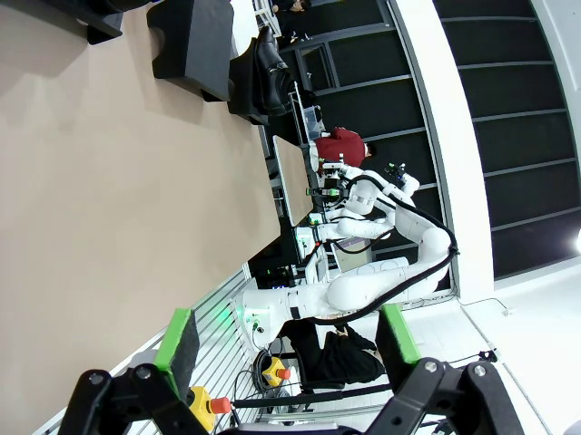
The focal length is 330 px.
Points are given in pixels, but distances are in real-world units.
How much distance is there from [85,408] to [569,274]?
550.3 centimetres

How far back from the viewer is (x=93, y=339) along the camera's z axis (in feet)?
0.964

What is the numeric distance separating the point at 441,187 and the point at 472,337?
209.1cm

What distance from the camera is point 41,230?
0.841 ft

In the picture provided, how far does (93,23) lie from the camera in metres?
0.277

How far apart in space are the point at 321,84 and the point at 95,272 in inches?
187.74

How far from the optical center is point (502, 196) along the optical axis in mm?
3988

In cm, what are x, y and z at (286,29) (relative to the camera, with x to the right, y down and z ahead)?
(-5.3, -296.4, 445.2)

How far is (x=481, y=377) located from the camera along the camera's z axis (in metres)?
0.096

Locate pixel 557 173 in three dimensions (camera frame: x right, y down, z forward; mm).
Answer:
(4013, -736, 3726)

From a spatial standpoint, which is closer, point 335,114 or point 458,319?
point 458,319

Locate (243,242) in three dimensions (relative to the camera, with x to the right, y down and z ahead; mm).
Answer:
(-116, 50, 823)

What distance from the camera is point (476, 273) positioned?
4149 mm

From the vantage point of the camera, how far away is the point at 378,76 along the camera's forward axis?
4.353m

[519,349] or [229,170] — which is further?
[519,349]

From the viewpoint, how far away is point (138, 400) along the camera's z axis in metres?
0.092

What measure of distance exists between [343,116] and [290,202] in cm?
291.0

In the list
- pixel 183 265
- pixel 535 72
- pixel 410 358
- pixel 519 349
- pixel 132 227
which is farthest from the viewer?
pixel 535 72

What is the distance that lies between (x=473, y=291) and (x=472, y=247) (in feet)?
2.127

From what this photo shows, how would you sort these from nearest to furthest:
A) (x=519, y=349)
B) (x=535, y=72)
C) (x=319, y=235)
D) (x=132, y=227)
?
(x=132, y=227) → (x=319, y=235) → (x=519, y=349) → (x=535, y=72)

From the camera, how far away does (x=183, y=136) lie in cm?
60.4

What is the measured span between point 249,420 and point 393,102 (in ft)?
14.744

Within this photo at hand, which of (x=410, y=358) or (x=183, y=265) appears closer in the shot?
(x=410, y=358)
